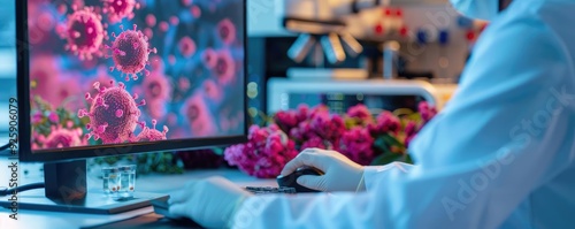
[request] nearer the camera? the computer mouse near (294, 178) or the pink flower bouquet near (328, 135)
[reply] The computer mouse, I think.
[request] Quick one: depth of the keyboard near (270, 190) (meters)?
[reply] I'd estimate 2.472m.
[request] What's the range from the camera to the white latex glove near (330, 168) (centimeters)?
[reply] It's about 253.8cm away.
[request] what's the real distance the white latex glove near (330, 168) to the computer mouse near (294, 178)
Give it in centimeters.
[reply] Around 7.4cm.
